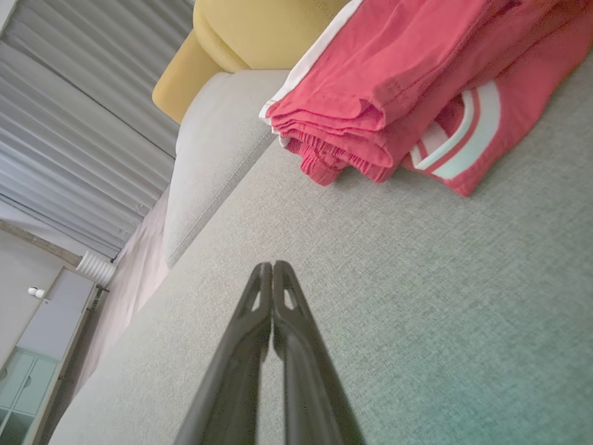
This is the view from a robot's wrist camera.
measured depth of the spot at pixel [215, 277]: 11.7 in.
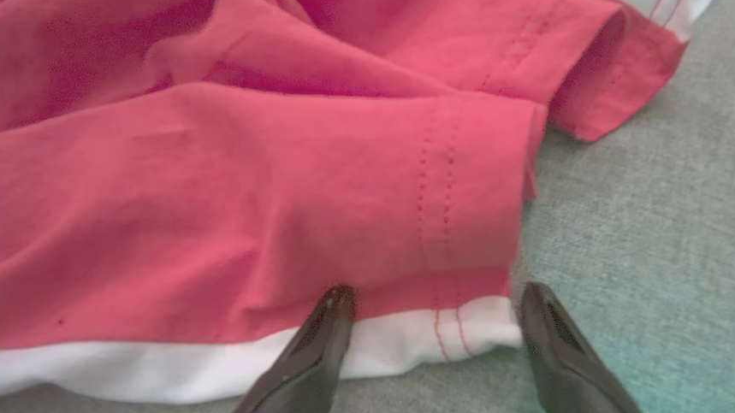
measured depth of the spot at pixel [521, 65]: 4.2 in.
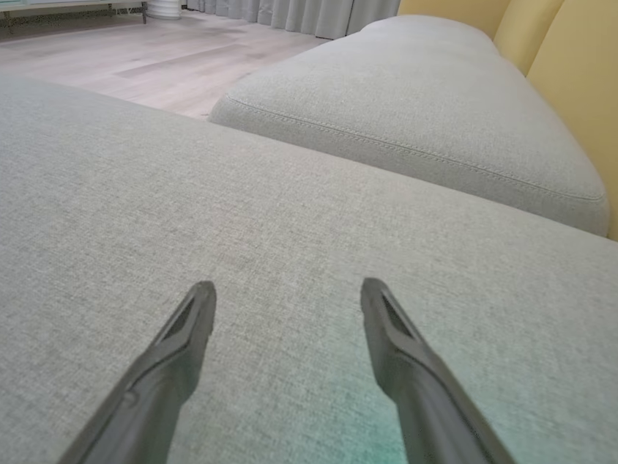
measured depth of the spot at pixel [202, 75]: 72.1 in.
